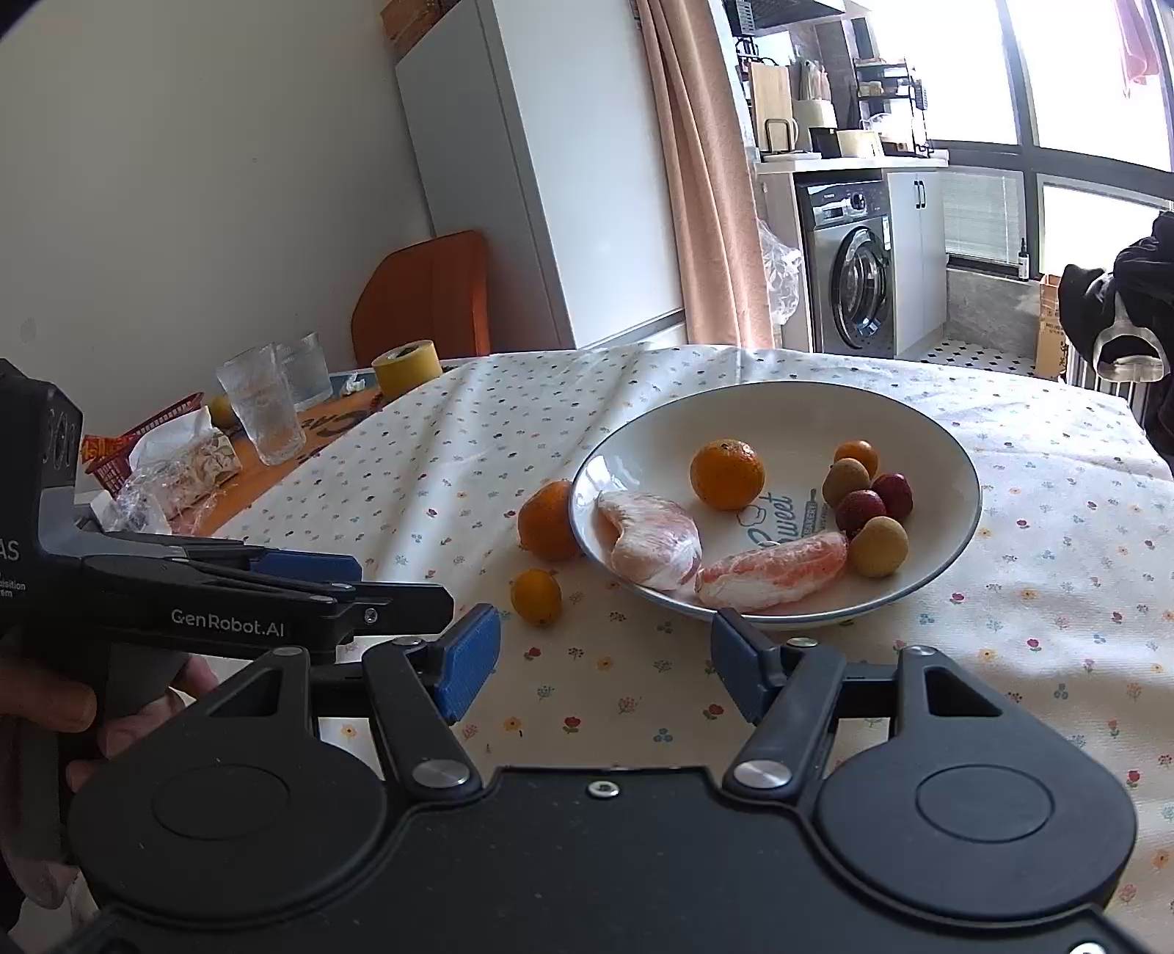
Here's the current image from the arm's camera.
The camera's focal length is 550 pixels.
Q: Which should a helper touch first if told to work through the objects from right to left in this photo, the small orange fruit seen at <727, 475> or the yellow tape roll?
A: The small orange fruit.
Q: If the small orange fruit seen at <727, 475> is struck on the side facing toward the yellow tape roll, which way does it get knocked from the camera's view, right or left?
A: Right.
